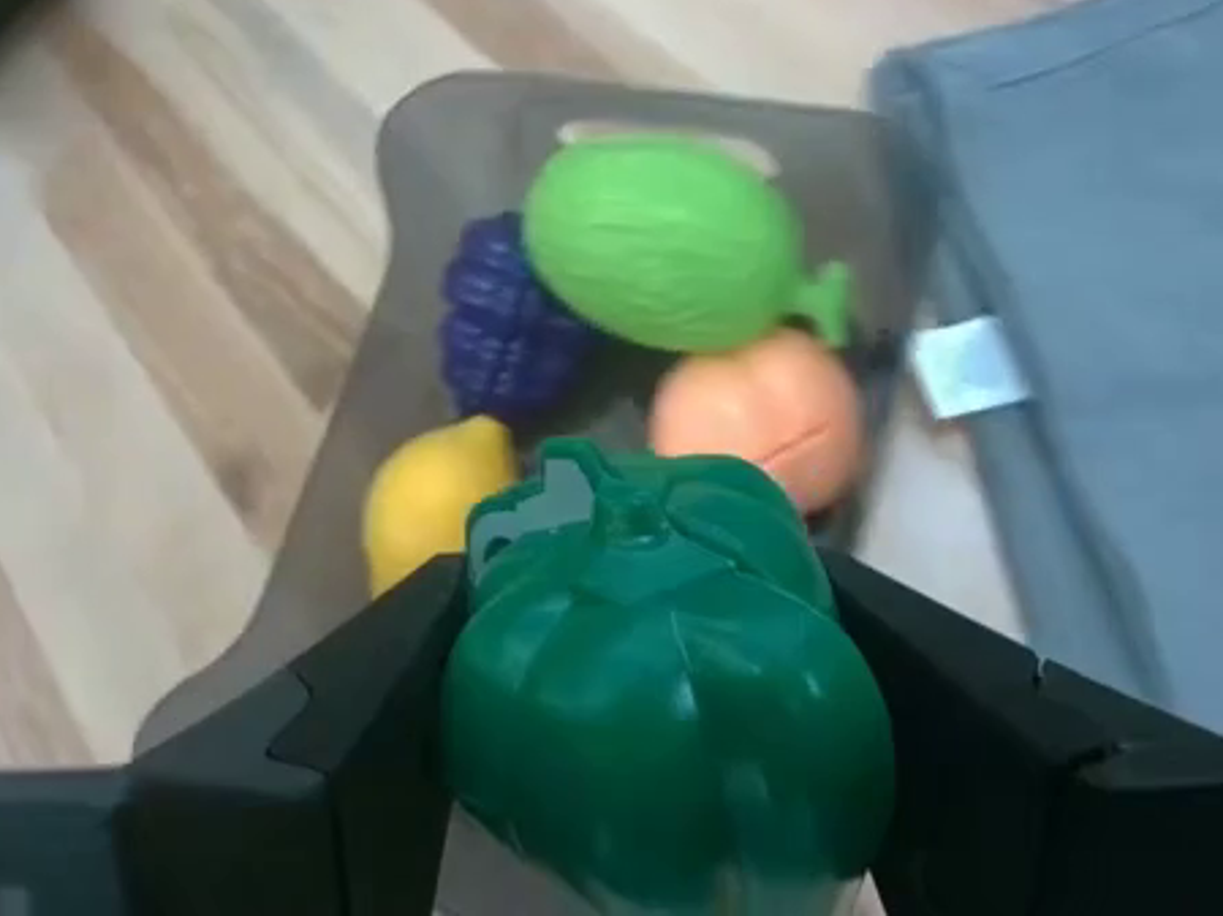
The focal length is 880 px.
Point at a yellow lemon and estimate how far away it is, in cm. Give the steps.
Position in the image: (425, 504)
Opposite edges: (362, 536), (514, 451)
Size in pixels = √((514 − 362)² + (536 − 451)²) = 174 px
Actual size ≈ 4.8 cm
Depth = focal length × actual size ÷ size in pixels = 880 × 4.8 ÷ 174 = 24.3 cm
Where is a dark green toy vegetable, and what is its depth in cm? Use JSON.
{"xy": [661, 670], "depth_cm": 7.3}
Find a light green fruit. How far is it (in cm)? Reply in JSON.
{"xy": [661, 237], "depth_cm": 20.0}
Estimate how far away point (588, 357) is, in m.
0.255
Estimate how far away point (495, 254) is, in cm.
24.3
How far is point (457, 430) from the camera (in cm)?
24.4
